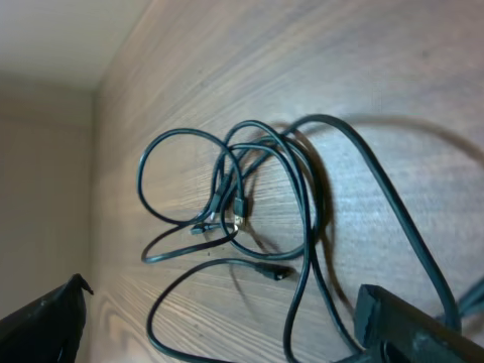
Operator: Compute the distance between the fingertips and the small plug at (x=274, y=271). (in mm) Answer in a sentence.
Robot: Right now, the small plug at (x=274, y=271) is 197 millimeters from the gripper tips.
